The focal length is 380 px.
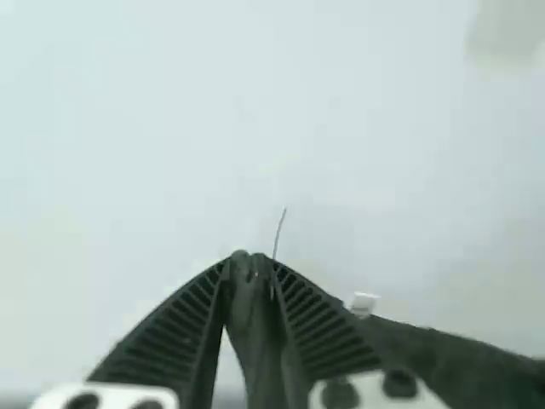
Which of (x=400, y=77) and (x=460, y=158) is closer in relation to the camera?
(x=400, y=77)

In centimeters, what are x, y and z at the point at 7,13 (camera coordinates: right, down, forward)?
(-16.9, -12.3, 24.3)

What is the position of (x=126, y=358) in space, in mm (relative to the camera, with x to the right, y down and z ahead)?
(-32, 33, 85)

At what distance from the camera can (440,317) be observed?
15.59 inches

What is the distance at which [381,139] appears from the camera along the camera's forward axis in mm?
314

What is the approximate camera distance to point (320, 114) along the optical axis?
0.981 feet

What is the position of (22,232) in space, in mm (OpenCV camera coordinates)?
(-205, 22, 318)

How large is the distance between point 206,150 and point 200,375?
0.234 meters

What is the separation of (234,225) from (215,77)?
0.404ft

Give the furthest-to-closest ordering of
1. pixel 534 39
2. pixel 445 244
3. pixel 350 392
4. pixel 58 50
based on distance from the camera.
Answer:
pixel 445 244 → pixel 534 39 → pixel 58 50 → pixel 350 392

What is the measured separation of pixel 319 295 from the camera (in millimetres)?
108

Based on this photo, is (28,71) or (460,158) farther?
(460,158)

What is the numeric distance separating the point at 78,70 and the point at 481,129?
0.312 metres

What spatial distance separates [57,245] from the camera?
0.326m

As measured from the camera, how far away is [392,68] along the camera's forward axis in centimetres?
28.9

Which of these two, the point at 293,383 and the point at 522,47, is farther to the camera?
the point at 522,47

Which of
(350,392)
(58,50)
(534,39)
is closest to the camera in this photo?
(350,392)

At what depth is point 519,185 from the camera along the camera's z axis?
34.5 cm

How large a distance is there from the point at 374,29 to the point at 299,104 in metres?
0.073

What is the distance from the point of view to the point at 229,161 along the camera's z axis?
1.013 ft

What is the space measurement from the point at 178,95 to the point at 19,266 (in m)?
0.205

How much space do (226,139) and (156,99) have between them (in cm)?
5.9

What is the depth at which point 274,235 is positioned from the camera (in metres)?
0.341
